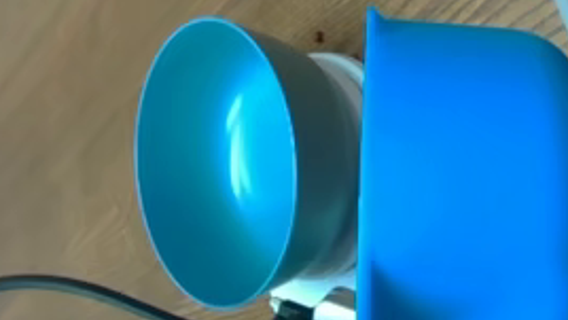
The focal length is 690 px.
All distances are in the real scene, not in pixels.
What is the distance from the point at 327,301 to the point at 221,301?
113 mm

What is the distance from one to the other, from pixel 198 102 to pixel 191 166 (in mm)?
44

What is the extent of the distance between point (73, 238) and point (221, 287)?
0.440 meters

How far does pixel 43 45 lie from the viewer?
873 millimetres

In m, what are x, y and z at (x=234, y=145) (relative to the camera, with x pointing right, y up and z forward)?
(-0.032, 0.010, 0.481)

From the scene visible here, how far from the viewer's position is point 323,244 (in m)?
0.376

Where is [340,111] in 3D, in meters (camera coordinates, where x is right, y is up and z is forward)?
(0.032, 0.027, 0.383)

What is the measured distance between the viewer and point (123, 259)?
2.361 ft

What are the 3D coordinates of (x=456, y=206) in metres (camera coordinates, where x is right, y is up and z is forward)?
(0.026, -0.007, 0.102)

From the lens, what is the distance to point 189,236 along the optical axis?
1.520 feet

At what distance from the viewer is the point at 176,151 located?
47.6 cm

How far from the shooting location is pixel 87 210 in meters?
0.784

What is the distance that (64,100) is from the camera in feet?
2.713

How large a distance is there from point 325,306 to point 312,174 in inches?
2.89

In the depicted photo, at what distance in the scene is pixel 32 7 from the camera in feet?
2.690

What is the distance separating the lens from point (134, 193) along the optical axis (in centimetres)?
69.8
